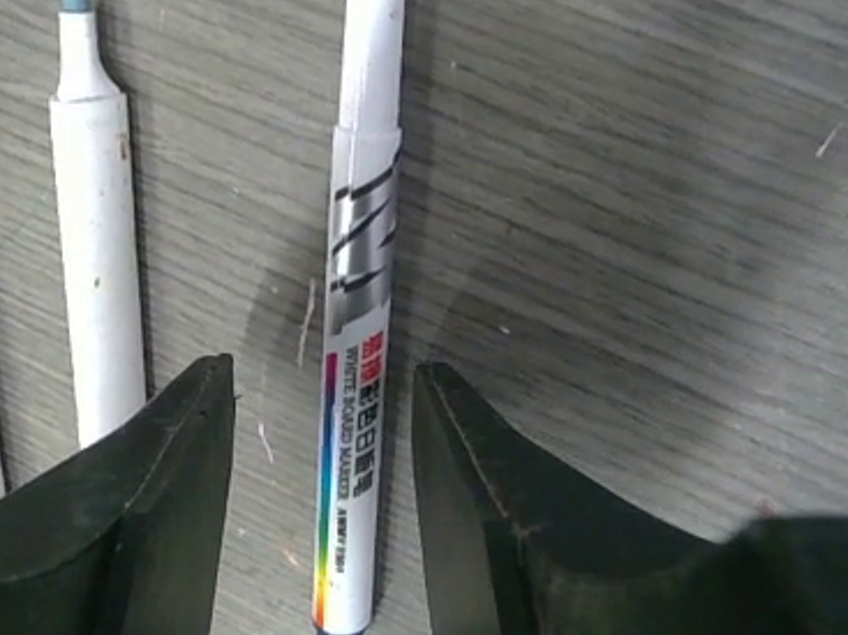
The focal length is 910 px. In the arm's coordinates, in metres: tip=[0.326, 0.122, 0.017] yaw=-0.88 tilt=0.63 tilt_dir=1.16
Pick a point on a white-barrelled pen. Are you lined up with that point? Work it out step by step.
White-barrelled pen: pixel (86, 121)
Where the gripper would land if lowered straight down: (321, 379)
Offset right in the picture ≈ -0.038 m
Offset up in the picture ≈ 0.042 m
Picture right, in the arm's axes = (cos(yaw), sin(yaw)) = (cos(-0.88), sin(-0.88)) = (0.637, -0.771)
Picture up, in the arm's axes = (-sin(yaw), cos(yaw)) = (0.771, 0.637)
Move = offset right · picture right + offset up · picture up = -0.038 · (0.637, -0.771) + 0.042 · (0.771, 0.637) = (0.008, 0.056) m
Target = tip + move = (0.326, 0.122) + (0.008, 0.056) = (0.334, 0.178) m
Length of the move = √(0.008² + 0.056²) = 0.057 m
Lined up (within 0.02 m)? 0.057 ≥ 0.02, so no
